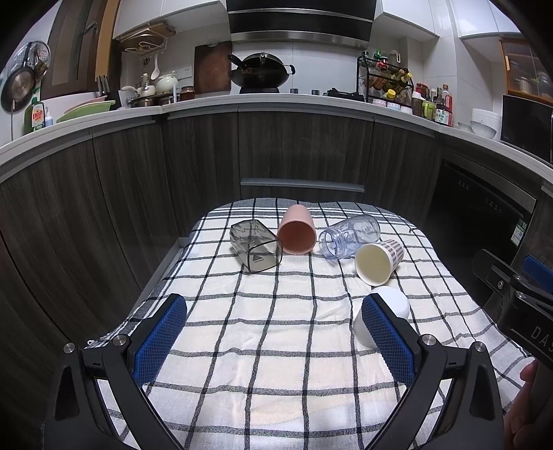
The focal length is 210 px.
1. What distance separates the spot at pixel (351, 132) from the camera?
31.0 inches.
2. i need the depth for the spot at pixel (161, 287)
12.1 inches.
3. is the camera less than 7 inches away from the spot at pixel (361, 295)
Yes or no?
No.
4. How far do you reckon the spot at pixel (361, 116) is from the spot at pixel (199, 295)?
34.8 inches.
5. Depth to the spot at pixel (361, 116), please.
29.2 inches.
